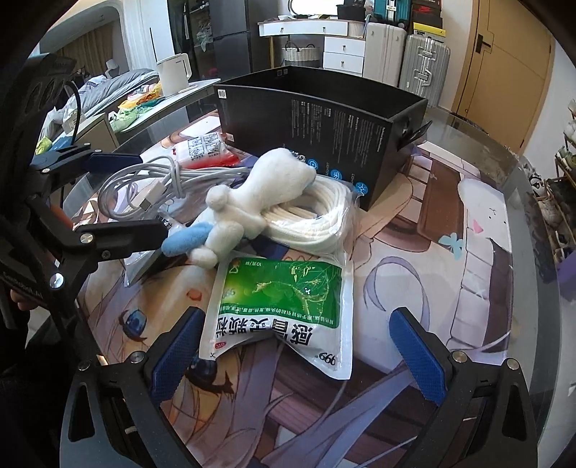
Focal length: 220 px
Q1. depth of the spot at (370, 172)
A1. 13.4 centimeters.

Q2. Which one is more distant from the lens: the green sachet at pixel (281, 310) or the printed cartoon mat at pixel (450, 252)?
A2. The printed cartoon mat lies farther out.

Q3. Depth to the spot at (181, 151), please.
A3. It's 17.6 centimeters away.

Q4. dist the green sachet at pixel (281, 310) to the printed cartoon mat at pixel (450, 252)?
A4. Straight line: 13.3 centimeters.

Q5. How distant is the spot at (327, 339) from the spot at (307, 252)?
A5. About 5.1 centimeters.

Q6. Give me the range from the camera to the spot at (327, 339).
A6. 9.7 centimeters, roughly.

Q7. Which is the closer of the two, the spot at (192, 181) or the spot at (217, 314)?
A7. The spot at (217, 314) is nearer.

